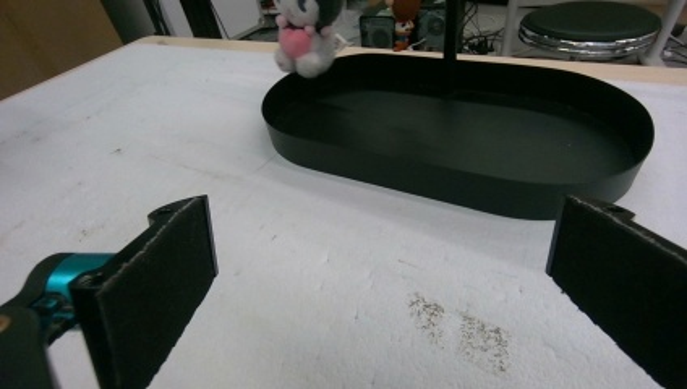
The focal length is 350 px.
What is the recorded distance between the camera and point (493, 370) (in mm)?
155

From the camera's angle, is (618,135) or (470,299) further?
(618,135)

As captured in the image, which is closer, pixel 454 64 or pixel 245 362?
pixel 245 362

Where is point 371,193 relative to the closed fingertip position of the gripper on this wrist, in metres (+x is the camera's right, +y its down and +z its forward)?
(0.011, -0.007, 0.138)

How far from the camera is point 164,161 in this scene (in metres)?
0.320

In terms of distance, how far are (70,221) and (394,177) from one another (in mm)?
253

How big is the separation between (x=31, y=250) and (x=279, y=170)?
0.617 feet

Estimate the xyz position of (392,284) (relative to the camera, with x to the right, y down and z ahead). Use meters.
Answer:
(0.027, 0.050, 0.194)

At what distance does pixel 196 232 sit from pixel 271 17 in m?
2.885

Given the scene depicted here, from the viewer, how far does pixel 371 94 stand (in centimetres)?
35.7

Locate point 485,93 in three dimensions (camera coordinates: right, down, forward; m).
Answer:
(0.132, -0.094, 0.326)

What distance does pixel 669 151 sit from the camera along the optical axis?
0.243m

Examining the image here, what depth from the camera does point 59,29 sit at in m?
1.555

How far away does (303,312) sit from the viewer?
19.0 cm

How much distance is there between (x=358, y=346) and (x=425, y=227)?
8.5 centimetres

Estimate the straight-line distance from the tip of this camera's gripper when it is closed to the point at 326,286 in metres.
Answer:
0.100

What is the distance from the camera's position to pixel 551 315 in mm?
170

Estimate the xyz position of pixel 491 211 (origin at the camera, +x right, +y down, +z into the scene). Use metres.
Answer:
(0.094, 0.011, 0.222)

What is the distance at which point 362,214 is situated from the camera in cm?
23.7

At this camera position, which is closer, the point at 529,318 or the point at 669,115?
the point at 529,318

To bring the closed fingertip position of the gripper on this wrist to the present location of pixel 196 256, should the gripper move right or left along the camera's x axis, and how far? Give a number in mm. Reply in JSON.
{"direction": "left", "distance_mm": 43}

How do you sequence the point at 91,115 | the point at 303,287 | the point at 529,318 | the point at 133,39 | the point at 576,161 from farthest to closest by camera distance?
the point at 133,39 > the point at 91,115 > the point at 576,161 > the point at 303,287 > the point at 529,318

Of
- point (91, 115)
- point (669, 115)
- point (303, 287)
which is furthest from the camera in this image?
point (91, 115)

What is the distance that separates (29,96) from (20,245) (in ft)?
1.180

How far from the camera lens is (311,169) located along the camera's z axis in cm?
28.1

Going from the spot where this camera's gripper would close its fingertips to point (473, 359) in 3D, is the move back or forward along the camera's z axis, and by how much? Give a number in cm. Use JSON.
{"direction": "forward", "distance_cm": 4.8}

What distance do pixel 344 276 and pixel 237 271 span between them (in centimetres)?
6.7
